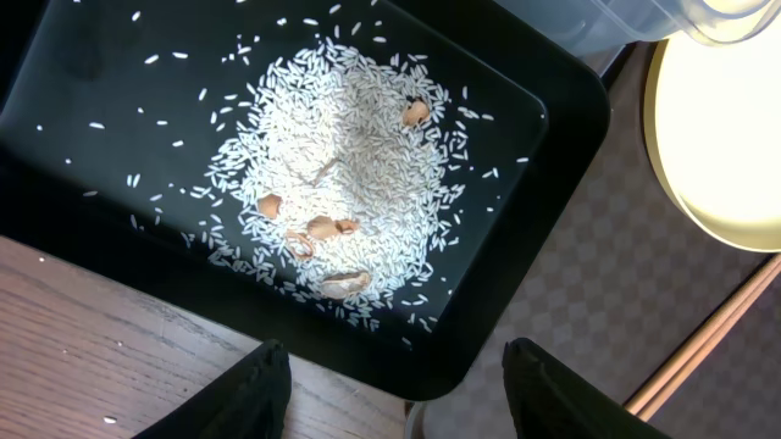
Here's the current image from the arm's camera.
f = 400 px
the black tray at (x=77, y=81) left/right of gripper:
left
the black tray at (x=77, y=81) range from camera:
7.4in
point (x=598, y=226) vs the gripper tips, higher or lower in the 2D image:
higher
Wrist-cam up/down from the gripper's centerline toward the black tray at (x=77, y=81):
up
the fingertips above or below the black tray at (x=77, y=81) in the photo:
below
